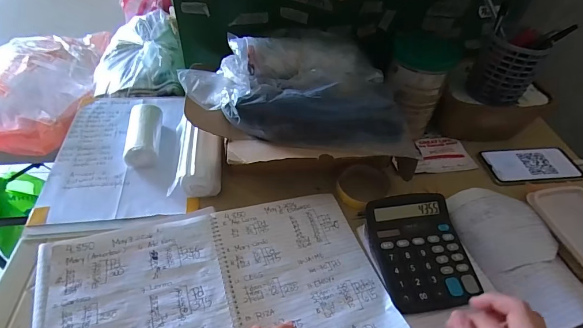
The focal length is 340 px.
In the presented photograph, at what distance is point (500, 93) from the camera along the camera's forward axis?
1.780ft

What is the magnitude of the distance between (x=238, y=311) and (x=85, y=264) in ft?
0.61

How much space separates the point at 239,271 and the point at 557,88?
1209 mm

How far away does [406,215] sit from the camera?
1.543ft

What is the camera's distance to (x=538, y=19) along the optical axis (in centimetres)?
118.3

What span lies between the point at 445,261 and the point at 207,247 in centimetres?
30.1

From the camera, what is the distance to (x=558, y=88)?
110.9cm

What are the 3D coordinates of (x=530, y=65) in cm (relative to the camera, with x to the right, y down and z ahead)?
(35.0, -14.4, 50.3)

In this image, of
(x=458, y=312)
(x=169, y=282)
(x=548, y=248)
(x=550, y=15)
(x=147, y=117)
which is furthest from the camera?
(x=550, y=15)

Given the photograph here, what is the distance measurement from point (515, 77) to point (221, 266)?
19.95 inches

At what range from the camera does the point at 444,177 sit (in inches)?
22.60

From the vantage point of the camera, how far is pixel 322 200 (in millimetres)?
514

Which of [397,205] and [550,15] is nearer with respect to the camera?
[397,205]

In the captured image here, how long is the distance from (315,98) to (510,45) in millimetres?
300

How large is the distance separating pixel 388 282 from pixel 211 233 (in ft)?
0.76

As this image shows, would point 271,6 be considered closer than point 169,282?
No

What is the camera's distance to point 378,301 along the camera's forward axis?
417 millimetres

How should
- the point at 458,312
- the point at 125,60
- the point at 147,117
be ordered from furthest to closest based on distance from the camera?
the point at 125,60
the point at 147,117
the point at 458,312

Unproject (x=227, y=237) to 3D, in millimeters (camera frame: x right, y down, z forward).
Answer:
(-83, 96, 450)

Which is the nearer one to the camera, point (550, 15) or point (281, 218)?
point (281, 218)

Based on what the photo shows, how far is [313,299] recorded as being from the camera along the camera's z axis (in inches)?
16.33

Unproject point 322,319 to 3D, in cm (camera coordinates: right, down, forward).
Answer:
(3.6, 18.1, 39.9)

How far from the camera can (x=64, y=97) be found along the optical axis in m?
0.72
